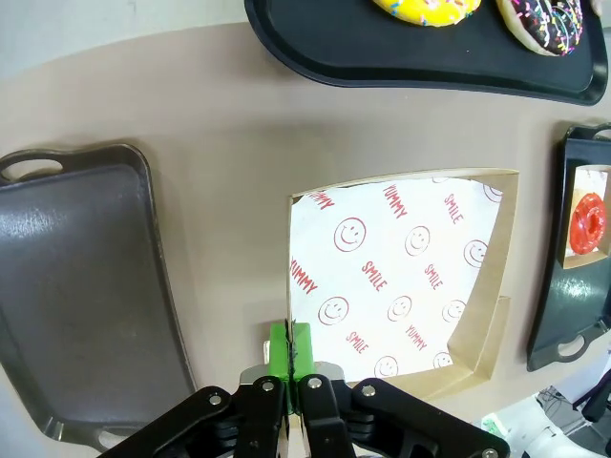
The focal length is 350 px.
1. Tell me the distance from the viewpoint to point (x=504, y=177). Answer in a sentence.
Point (x=504, y=177) has a depth from the camera of 17.7 centimeters.
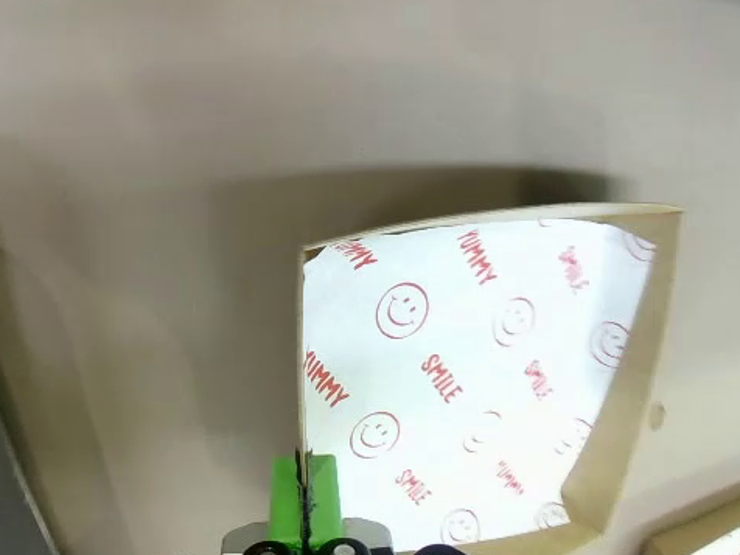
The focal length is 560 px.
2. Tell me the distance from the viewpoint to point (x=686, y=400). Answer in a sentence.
Point (x=686, y=400) has a depth from the camera of 23.1 centimeters.
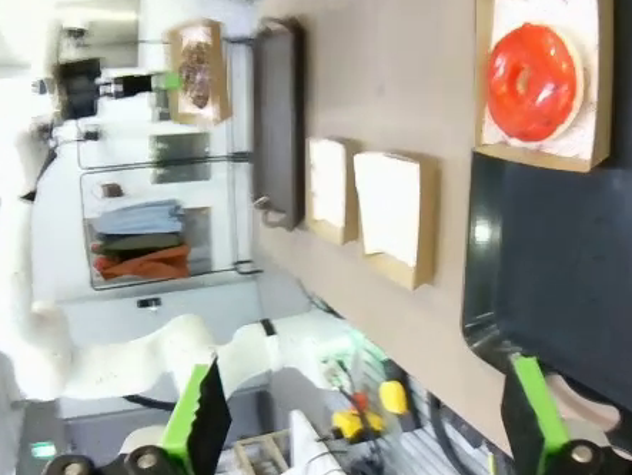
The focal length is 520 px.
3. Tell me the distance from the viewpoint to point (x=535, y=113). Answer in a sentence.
Point (x=535, y=113) has a depth from the camera of 34.9 centimeters.
